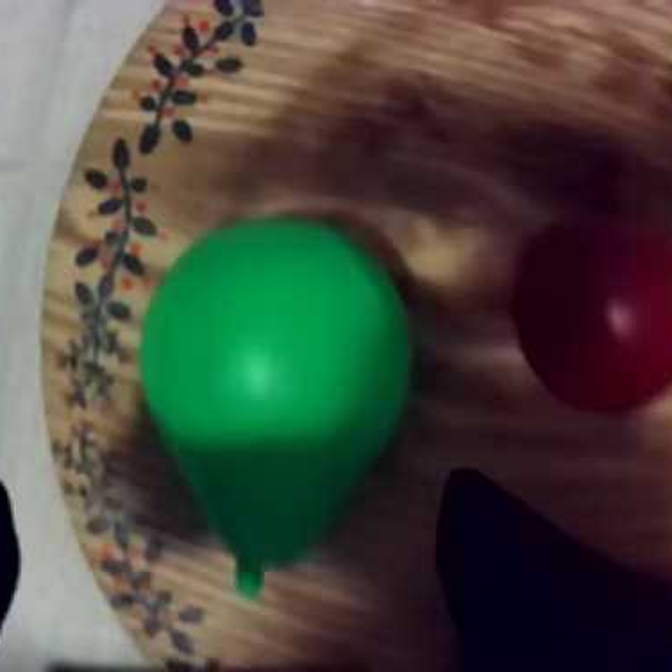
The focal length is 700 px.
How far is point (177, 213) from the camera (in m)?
0.190
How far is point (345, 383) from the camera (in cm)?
13.7
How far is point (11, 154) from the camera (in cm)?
20.7
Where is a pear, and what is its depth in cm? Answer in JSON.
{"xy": [276, 376], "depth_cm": 13.5}
